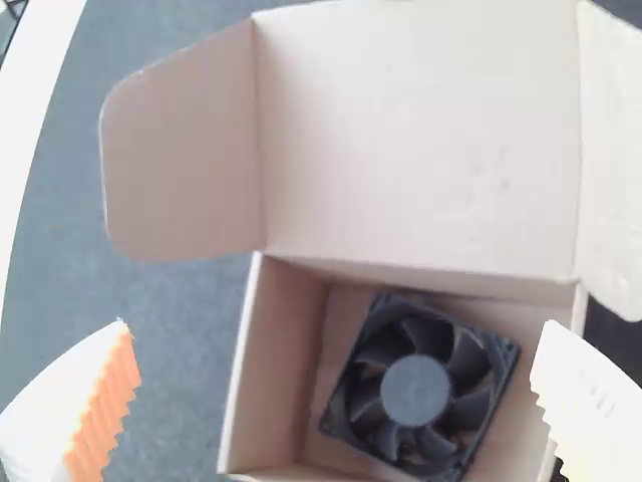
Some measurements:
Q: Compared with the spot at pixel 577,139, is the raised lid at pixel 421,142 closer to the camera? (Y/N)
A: N
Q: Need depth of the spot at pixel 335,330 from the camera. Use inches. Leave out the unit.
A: 13.8
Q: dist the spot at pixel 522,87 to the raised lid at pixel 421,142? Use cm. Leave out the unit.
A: 5.3
